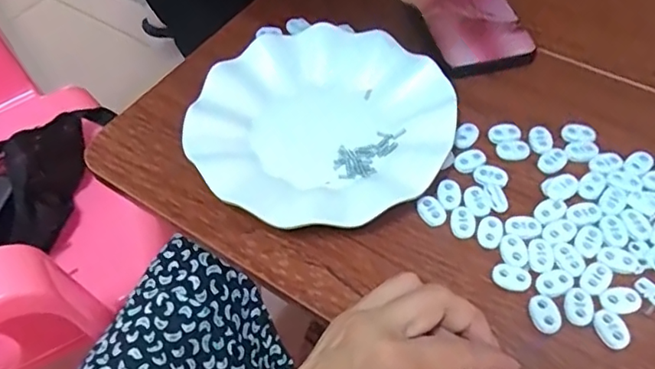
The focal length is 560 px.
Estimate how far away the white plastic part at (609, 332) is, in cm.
32.2
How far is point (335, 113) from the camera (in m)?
0.402
